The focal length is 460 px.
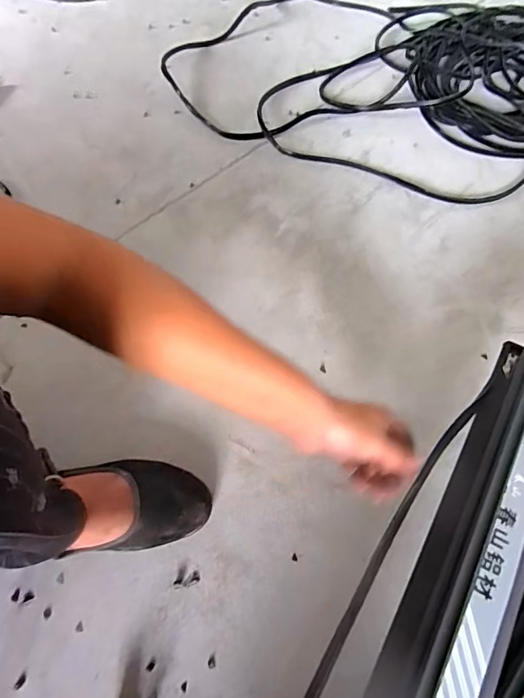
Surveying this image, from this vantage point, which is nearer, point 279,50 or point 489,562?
point 489,562

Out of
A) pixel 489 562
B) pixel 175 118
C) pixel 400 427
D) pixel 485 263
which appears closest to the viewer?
pixel 489 562

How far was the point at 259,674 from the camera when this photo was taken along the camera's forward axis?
0.438 m

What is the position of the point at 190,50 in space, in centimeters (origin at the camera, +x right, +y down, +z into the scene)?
(-13.2, -61.0, 97.8)

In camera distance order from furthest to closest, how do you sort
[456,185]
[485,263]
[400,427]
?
1. [456,185]
2. [485,263]
3. [400,427]

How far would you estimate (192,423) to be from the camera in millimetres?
575

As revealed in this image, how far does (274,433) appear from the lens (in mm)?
562

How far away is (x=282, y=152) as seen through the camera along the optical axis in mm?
805

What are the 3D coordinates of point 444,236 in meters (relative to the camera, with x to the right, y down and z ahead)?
(0.291, -0.176, 0.683)

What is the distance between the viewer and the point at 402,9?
3.208 ft

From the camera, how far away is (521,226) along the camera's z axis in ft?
2.212

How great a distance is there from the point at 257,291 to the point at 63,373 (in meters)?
0.272

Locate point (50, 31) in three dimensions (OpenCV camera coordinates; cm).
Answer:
(-43.0, -67.2, 106.0)

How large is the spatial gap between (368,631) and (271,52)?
104.0cm

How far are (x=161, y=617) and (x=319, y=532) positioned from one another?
0.180 m

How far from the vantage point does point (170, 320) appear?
336 mm

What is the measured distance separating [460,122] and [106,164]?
0.623 meters

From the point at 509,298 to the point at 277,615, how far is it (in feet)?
1.670

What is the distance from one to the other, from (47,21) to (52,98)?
28.6 centimetres

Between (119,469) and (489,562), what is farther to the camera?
(119,469)

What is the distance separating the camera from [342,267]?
67.4cm

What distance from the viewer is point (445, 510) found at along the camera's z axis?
0.415m

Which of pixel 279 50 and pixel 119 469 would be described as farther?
pixel 279 50
